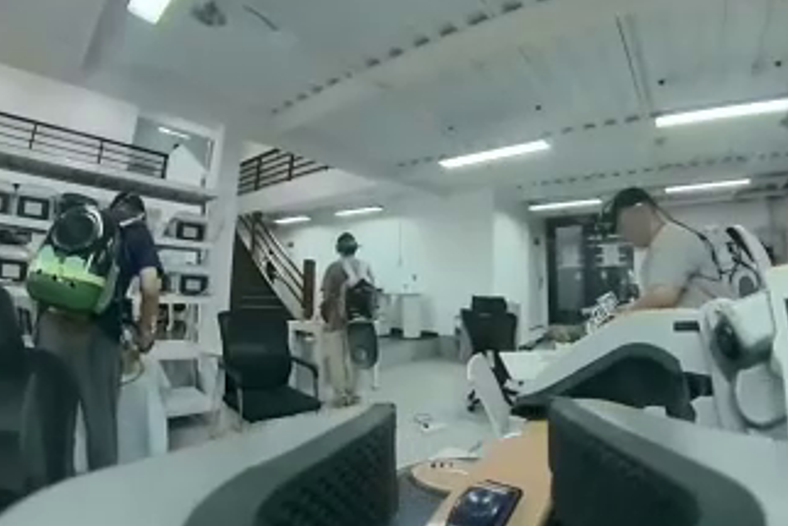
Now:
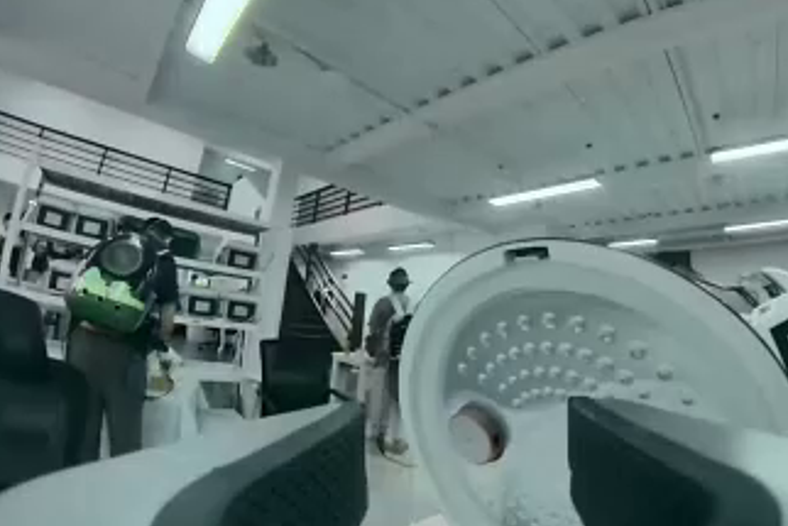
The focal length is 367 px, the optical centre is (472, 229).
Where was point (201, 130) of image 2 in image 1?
[141, 97]
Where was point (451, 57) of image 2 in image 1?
[405, 17]
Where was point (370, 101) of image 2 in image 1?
[320, 61]
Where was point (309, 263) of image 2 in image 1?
[254, 232]
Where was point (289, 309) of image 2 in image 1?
[238, 280]
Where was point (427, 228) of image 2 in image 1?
[374, 192]
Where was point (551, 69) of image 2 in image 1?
[505, 32]
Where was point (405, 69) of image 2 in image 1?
[356, 29]
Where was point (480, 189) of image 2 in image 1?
[429, 151]
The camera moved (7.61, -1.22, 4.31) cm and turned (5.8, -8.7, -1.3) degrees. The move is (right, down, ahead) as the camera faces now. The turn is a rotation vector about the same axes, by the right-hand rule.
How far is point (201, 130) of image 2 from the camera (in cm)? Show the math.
Same point in image 1: (141, 97)
Lens distortion: too large to triangulate
Estimated depth ≈ 273.8 cm
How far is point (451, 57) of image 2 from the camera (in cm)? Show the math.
Same point in image 1: (405, 17)
Lens distortion: too large to triangulate
Estimated depth ≈ 227.6 cm
